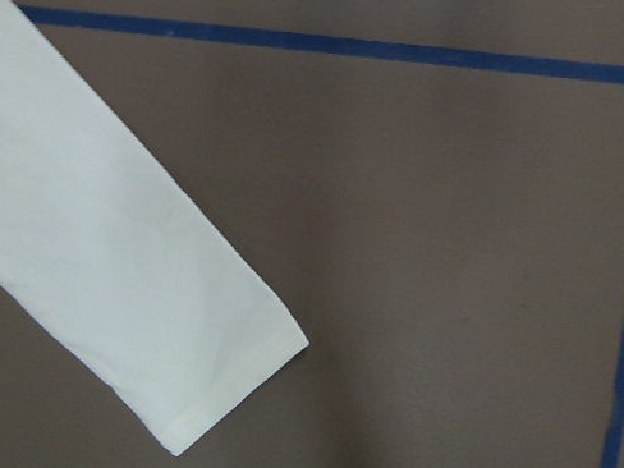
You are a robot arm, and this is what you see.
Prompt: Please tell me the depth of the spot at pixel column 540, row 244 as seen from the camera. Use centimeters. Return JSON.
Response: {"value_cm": 34.5}

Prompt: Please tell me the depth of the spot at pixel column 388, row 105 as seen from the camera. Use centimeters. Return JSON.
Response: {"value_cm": 34.3}

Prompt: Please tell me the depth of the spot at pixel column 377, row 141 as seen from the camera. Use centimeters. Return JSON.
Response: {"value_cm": 34.6}

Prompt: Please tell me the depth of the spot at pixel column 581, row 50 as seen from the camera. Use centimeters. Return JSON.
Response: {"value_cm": 33.1}

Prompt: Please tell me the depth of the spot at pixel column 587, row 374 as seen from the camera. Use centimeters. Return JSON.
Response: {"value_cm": 35.1}

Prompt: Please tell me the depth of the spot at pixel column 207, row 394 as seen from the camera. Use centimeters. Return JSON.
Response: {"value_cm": 36.7}

